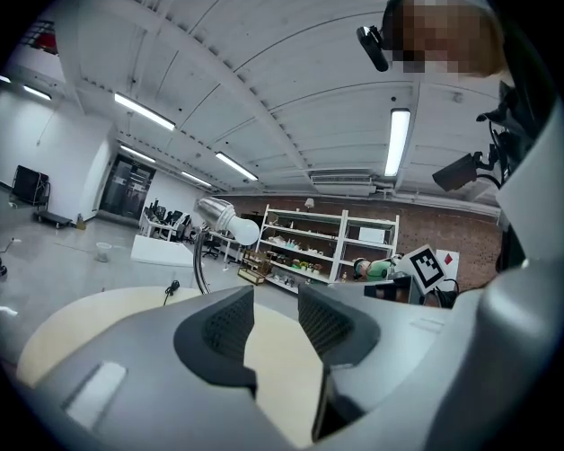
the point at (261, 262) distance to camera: 3397 mm
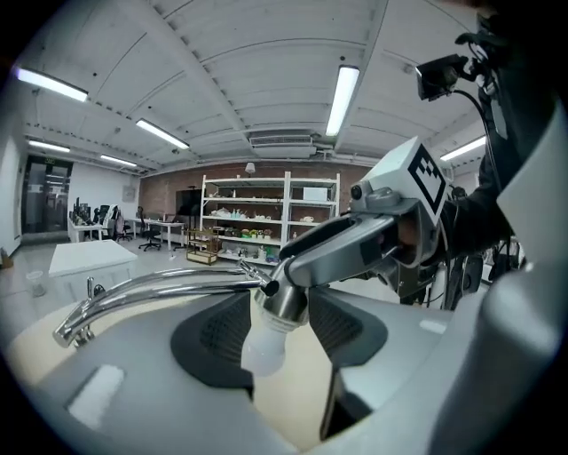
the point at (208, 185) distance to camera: 3421 mm
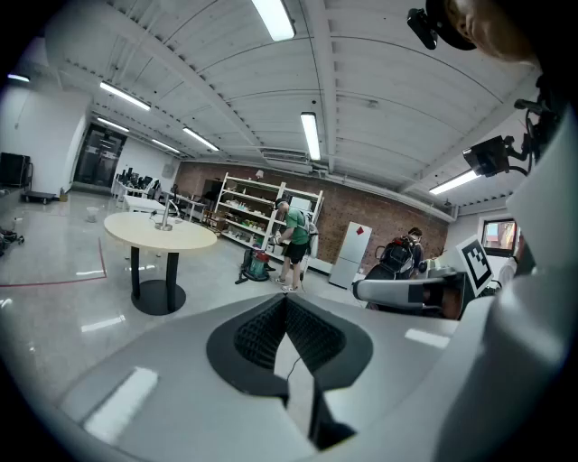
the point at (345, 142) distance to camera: 2249 mm
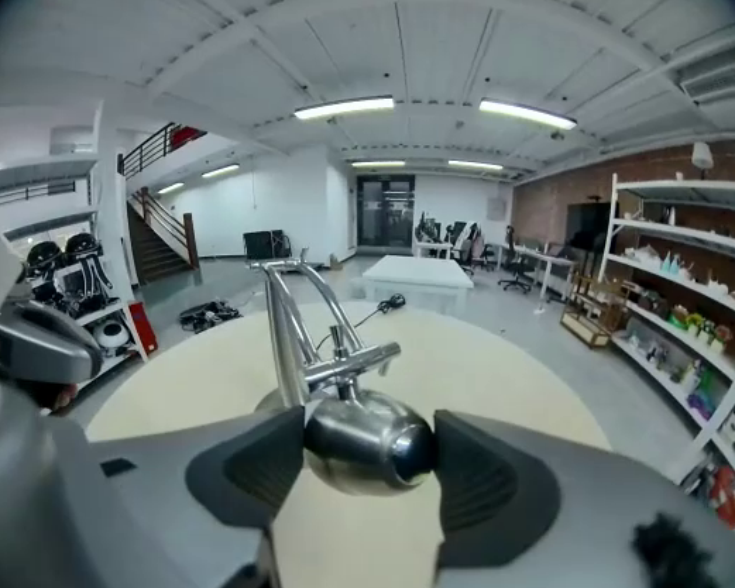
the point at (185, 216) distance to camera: 3690 mm
